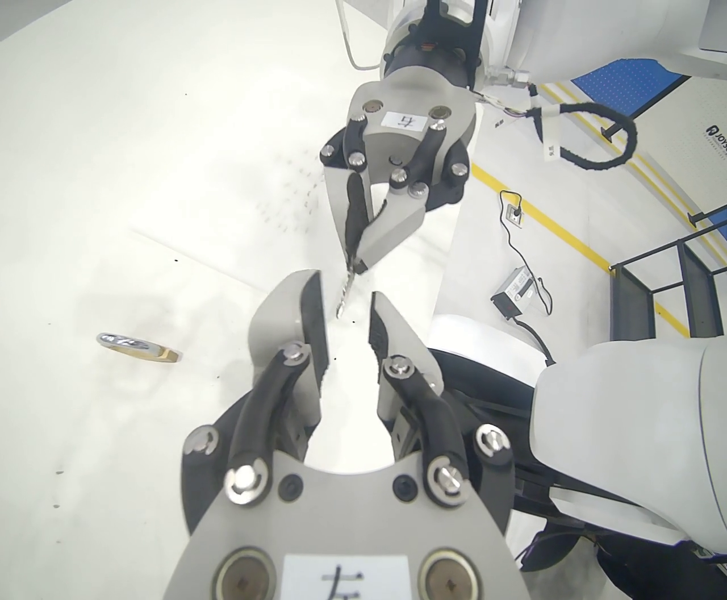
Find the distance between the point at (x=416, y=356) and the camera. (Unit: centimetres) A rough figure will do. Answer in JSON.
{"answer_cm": 10}
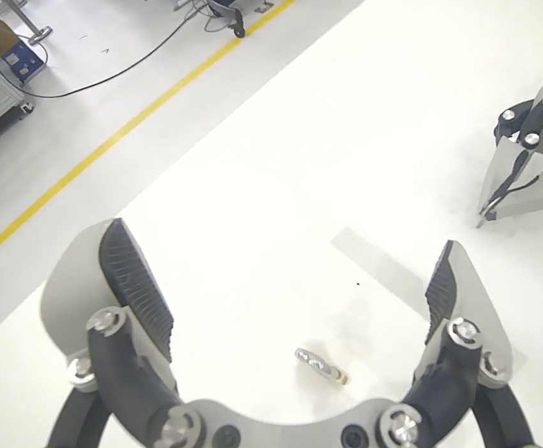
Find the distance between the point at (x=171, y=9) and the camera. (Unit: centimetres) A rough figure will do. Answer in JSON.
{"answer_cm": 286}
